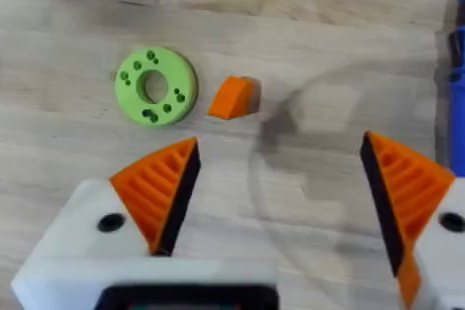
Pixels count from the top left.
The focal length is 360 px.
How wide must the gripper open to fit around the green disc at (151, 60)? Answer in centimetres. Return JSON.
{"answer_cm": 9.2}

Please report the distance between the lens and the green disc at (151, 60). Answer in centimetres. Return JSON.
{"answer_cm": 39.9}

